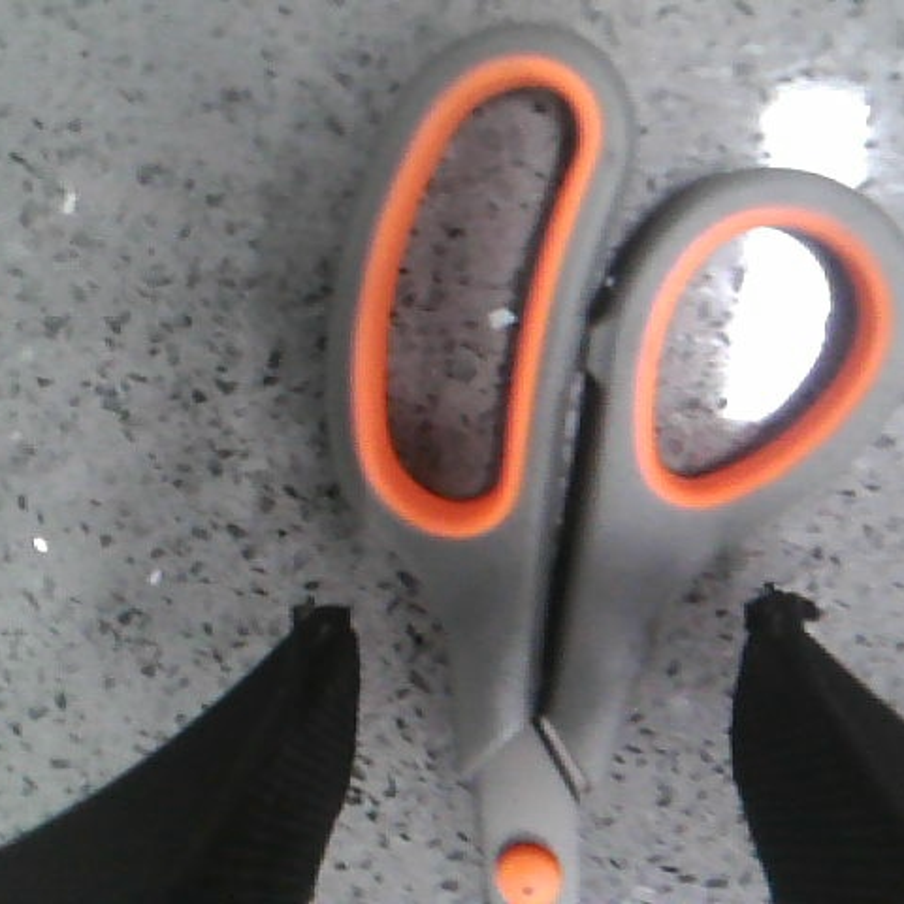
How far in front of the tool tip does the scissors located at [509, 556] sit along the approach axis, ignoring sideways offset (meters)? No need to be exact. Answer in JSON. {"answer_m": 0.02}
